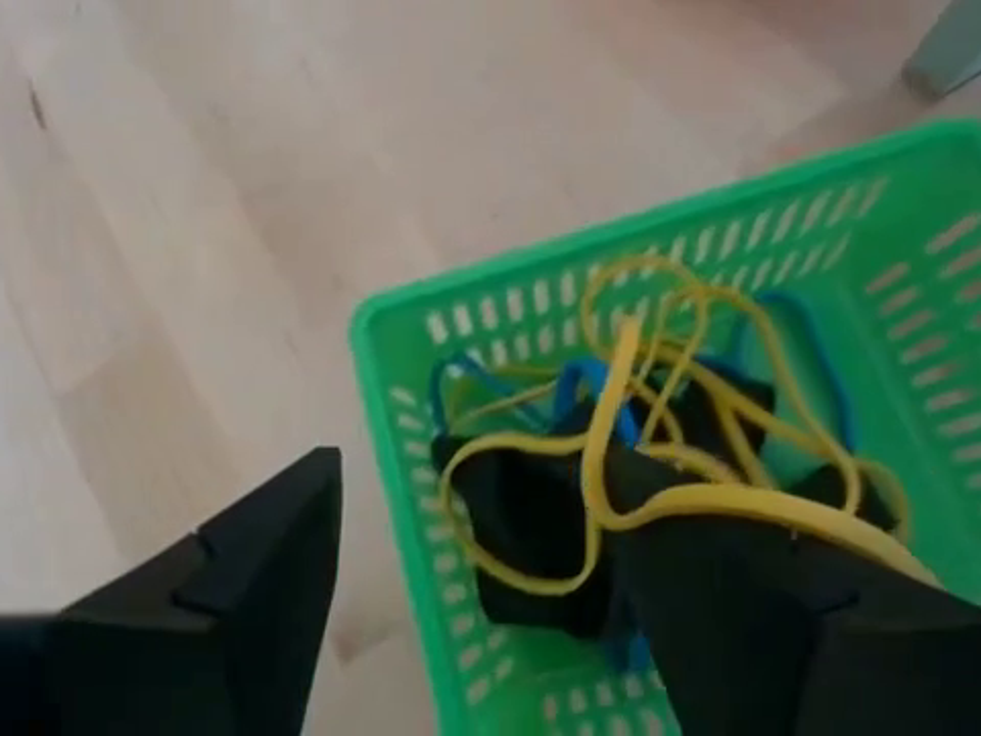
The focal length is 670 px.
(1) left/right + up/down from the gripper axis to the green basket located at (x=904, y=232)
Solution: right 11.7 centimetres, up 2.8 centimetres
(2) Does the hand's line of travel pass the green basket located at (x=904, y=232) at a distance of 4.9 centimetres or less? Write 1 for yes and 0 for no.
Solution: 0
